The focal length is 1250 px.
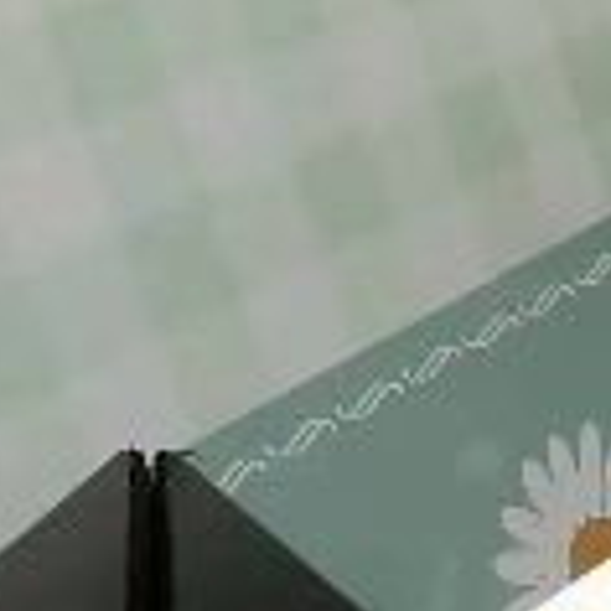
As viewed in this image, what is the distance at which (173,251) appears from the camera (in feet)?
1.412

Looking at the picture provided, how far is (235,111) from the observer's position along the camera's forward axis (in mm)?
448

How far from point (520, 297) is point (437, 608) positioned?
0.131 metres

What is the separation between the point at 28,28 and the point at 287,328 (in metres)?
0.141

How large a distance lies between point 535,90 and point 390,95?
78 millimetres

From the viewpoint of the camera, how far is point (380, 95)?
487mm

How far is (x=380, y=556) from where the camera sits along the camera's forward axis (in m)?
0.473

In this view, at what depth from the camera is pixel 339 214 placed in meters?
0.472

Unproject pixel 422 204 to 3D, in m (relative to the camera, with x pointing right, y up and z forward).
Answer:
(0.045, 0.040, 0.496)

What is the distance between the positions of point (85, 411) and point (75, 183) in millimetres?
76

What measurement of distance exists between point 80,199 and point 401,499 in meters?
0.172

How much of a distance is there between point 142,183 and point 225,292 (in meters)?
0.049

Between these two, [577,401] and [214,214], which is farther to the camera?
[577,401]

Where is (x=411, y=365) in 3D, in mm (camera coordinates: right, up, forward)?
(41, -23, 488)

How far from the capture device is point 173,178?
0.432 m

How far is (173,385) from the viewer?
16.83 inches

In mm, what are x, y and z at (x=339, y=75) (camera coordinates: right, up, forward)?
(13, 87, 476)

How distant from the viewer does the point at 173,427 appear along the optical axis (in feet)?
1.399

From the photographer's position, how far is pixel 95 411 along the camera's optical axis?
410mm

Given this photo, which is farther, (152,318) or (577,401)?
(577,401)

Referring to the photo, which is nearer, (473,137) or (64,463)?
(64,463)
